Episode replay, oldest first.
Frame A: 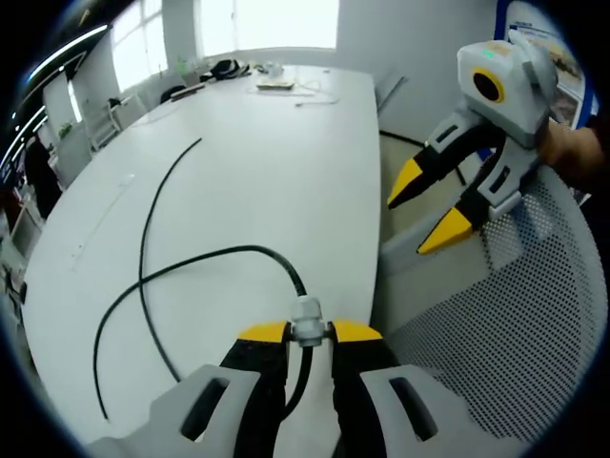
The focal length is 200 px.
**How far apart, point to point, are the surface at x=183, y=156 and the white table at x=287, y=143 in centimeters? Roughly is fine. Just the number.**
26

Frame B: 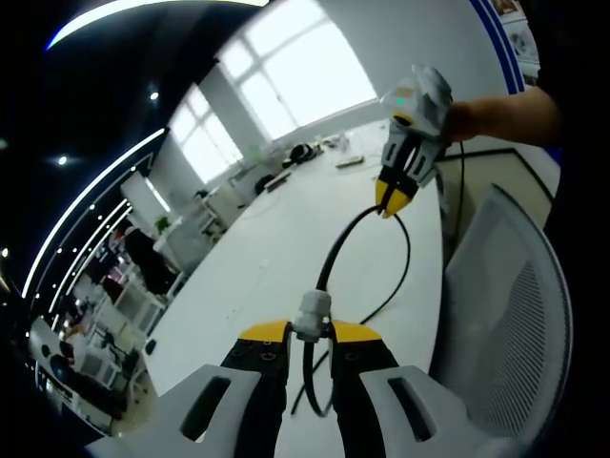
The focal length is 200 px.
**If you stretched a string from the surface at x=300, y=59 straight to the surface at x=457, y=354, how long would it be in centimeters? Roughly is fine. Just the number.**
259

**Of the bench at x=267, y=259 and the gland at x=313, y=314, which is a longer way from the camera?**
bench

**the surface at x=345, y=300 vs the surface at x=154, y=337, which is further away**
surface at x=154, y=337

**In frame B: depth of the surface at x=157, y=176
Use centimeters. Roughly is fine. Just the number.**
415

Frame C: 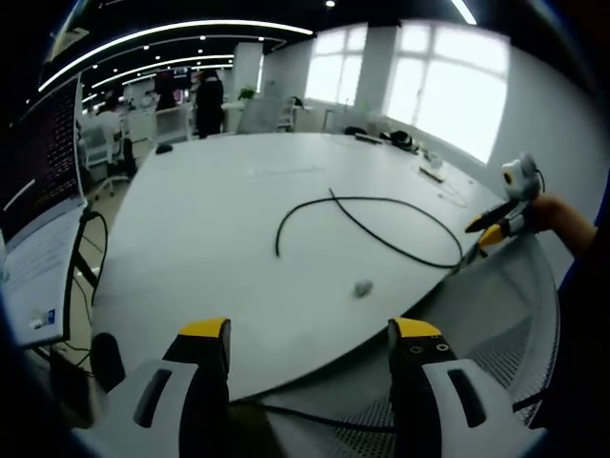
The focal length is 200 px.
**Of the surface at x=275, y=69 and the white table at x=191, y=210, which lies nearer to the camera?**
white table at x=191, y=210

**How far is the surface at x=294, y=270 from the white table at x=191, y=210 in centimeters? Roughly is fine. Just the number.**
31

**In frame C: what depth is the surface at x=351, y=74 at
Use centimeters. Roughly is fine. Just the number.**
254

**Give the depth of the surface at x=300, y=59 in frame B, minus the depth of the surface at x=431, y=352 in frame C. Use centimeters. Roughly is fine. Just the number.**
160

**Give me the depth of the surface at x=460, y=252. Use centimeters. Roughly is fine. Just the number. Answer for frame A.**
15

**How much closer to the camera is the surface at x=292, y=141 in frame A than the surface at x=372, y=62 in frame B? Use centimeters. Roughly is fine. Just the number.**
100

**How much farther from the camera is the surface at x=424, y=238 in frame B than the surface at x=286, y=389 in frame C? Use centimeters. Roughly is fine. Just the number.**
27

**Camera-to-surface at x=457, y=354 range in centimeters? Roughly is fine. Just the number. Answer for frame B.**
23

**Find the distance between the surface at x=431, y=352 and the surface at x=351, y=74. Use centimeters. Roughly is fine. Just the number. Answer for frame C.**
365

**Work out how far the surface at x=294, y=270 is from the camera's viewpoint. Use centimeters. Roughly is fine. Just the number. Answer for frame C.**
35

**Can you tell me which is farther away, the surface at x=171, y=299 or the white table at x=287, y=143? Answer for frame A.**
white table at x=287, y=143

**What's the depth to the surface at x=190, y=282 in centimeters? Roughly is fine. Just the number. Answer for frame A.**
23

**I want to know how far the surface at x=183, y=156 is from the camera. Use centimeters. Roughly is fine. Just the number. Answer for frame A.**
39

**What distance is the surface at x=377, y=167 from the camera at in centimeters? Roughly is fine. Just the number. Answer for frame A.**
38

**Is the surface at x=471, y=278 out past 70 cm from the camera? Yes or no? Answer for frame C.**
No.

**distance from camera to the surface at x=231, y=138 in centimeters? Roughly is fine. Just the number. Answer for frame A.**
44

